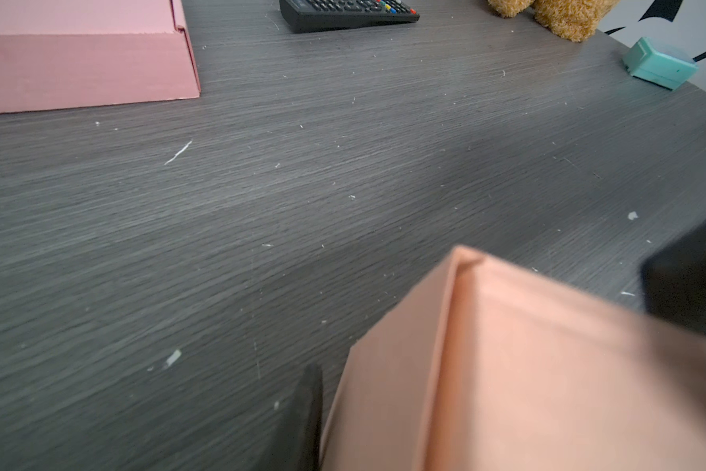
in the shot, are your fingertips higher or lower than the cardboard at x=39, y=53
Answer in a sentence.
The fingertips are lower in the shot.
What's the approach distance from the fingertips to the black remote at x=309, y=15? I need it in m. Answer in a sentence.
Looking down the gripper's axis, the fingertips are behind the black remote at x=309, y=15 by 0.256 m.
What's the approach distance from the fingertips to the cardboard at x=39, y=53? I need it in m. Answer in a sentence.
Looking down the gripper's axis, the fingertips are behind the cardboard at x=39, y=53 by 0.115 m.
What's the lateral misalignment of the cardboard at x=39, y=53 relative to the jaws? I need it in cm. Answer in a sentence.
The side offset from the fingertips to the cardboard at x=39, y=53 works out to 17.0 cm to the left.
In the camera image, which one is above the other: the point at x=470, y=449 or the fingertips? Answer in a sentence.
In the camera image, the fingertips are above the point at x=470, y=449.
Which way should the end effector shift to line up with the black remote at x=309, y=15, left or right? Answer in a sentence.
To grasp the black remote at x=309, y=15, the jaws have to slide left.
